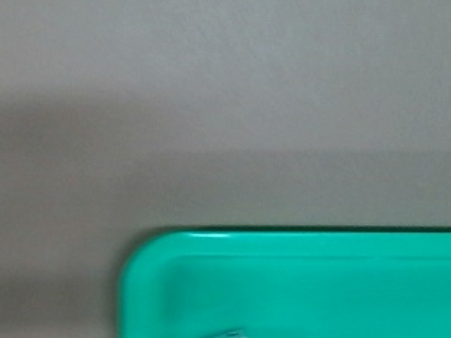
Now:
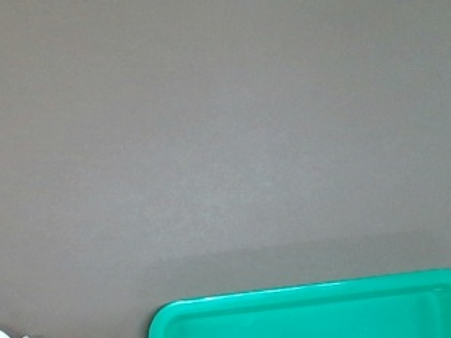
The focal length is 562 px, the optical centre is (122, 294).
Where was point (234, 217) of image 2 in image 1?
[303, 89]
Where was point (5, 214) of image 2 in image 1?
out of view
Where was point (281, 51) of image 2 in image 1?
out of view
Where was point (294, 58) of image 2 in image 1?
out of view
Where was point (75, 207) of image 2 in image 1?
[18, 33]
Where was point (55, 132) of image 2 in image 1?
out of view
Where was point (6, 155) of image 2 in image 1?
out of view
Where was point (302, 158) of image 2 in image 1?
out of view
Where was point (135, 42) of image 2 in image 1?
out of view
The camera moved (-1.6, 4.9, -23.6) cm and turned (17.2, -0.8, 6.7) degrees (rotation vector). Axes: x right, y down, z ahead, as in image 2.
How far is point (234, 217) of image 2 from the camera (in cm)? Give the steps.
In image 1: (303, 89)
Lens distortion: small
With the camera's turn undone = (303, 89) rotated by (-17.2, 0.8, -6.7) degrees = (286, 247)
Shift in x = 286 - 234 = 52 px
Pixels from centre = 286 - 122 = 164 px
Depth = (focal length * move right - pixels from centre * move ahead) / shift = (562 * (-1.6) - 164 * (-23.6)) / 52 = (-899.2 - (-3870.4)) / 52 = 2971.2 / 52 = 57.1 cm
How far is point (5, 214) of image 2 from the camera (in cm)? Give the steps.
In image 1: out of view, so can't triangulate
Depth ≈ 57.1 cm
